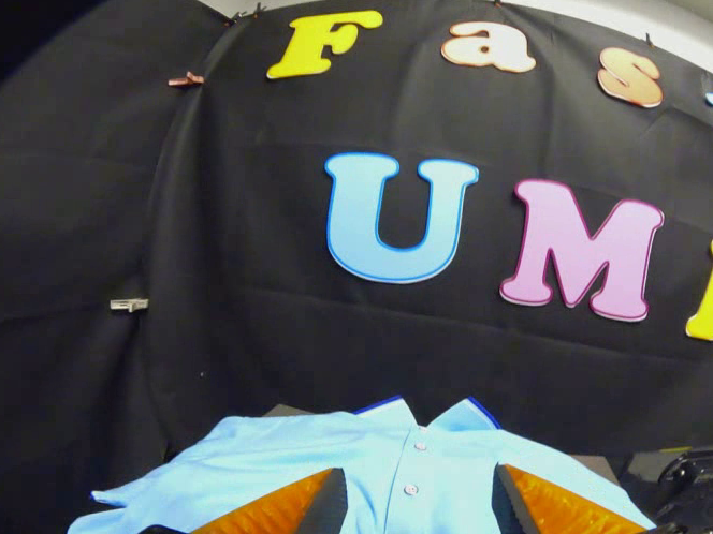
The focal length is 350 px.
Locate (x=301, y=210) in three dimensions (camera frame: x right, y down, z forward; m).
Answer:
(-0.128, -0.147, 0.769)

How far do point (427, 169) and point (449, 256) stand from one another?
218mm

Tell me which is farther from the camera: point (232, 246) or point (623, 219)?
point (232, 246)

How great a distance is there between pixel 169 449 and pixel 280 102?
1150 mm

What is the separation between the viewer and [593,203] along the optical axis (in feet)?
1.981

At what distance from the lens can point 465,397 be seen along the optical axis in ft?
2.218

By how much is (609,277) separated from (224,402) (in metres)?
1.040

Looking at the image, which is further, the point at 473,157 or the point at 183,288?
the point at 183,288

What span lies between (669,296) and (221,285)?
42.60 inches

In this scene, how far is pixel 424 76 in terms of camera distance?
0.691 metres

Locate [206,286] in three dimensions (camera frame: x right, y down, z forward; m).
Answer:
(-0.394, 0.044, 0.841)

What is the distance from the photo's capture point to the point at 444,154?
68.7 cm

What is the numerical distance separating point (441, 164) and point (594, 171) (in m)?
0.341

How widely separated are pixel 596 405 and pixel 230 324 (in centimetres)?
92.2

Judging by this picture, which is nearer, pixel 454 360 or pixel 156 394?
pixel 454 360

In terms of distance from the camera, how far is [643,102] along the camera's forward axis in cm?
54.7

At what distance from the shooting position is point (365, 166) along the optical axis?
724mm

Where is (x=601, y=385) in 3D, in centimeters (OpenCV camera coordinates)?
(54.2, 29.2, 58.5)

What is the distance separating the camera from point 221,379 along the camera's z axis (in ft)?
2.794

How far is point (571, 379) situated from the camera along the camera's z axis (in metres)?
0.609

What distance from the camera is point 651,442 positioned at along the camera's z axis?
51.9 centimetres
